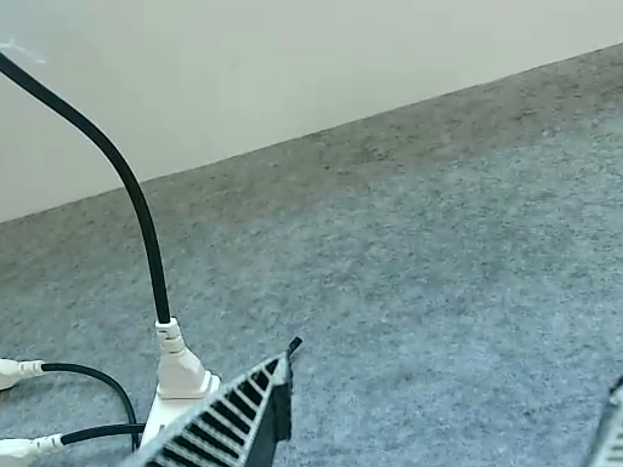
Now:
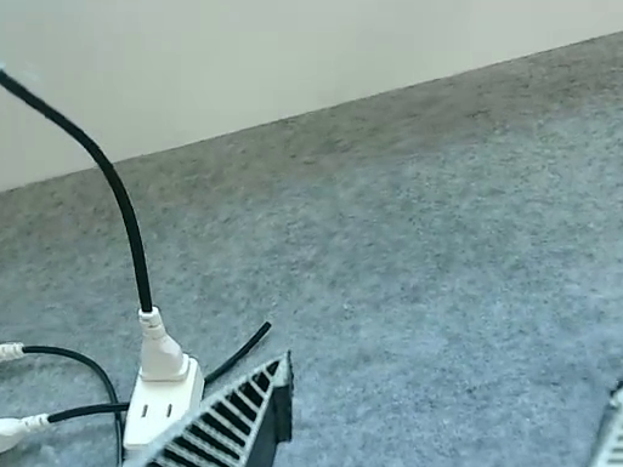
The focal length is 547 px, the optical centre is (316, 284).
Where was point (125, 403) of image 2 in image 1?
[143, 423]
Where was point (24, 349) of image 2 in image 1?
[44, 367]
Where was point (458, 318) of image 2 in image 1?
[510, 332]
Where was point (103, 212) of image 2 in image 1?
[133, 229]
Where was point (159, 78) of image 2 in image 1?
[191, 93]
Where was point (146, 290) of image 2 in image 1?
[163, 299]
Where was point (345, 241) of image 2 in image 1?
[383, 252]
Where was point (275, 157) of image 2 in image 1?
[308, 169]
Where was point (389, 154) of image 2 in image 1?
[429, 161]
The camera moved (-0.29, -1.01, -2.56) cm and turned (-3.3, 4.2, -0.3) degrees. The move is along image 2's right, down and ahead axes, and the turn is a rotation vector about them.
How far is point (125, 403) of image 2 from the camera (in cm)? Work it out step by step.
Match in image 1: (143, 423)
Lens distortion: small
Without the rotation = (143, 423) rotated by (3.3, -4.2, 0.3) degrees = (100, 392)
Shift in x = 100 − 125 = -25 px
Pixels from centre = 100 − 316 = -216 px
Depth = (focal length × move right − pixels from centre × move ahead) / shift = (547 × (-0.29) − (-216) × (-2.56)) / (-25) = (-158.63 − 552.96) / (-25) = -711.59 / (-25) = 28.5 cm
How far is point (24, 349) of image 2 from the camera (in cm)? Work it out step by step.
Match in image 1: (44, 367)
Lens distortion: small
Without the rotation = (44, 367) rotated by (3.3, -4.2, 0.3) degrees = (-6, 336)
Shift in x = -6 − 24 = -30 px
Pixels from centre = -6 − 316 = -322 px
Depth = (focal length × move right − pixels from centre × move ahead) / shift = (547 × (-0.29) − (-322) × (-2.56)) / (-30) = (-158.63 − 824.32) / (-30) = -982.95 / (-30) = 32.8 cm
